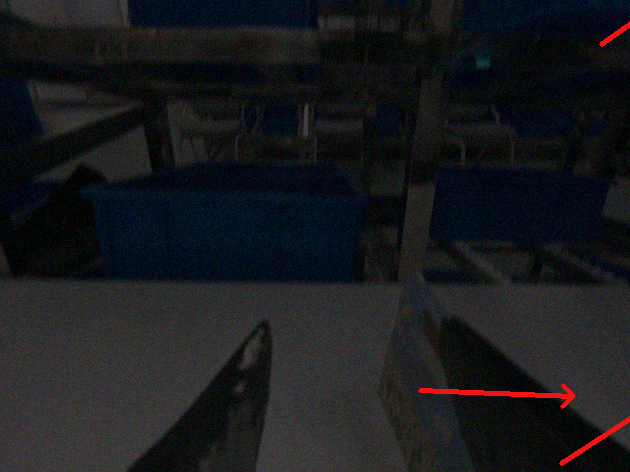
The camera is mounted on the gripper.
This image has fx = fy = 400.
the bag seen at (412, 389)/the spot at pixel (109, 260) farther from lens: The spot at pixel (109, 260)
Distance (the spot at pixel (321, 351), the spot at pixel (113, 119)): 35.5 in
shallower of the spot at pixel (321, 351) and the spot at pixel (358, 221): The spot at pixel (321, 351)
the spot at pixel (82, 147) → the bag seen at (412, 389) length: 36.3 in
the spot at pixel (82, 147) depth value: 35.7 in
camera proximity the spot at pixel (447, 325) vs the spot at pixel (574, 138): The spot at pixel (447, 325)
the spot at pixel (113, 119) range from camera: 40.5 in
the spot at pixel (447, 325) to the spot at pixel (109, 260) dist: 27.4 in
